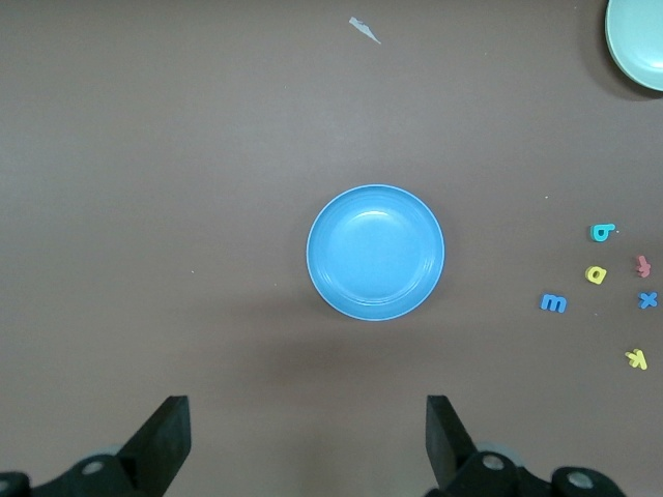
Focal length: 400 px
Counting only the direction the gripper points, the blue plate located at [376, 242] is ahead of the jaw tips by 432 mm.
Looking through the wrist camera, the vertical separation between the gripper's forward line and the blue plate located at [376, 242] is 39 mm up.
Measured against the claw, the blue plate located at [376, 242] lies right.
